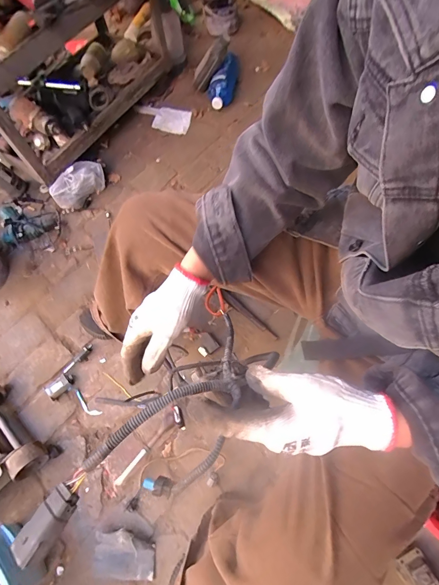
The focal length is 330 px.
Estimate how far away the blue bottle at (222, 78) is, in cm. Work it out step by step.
Opposite edges: (235, 54), (214, 109)
True span ≈ 24.5 cm
Apparent span = √((235 - 214)² + (109 - 54)²) = 59 px
Depth = focal length · true span / apparent span = 330 · 24.5 / 59 = 137.0 cm
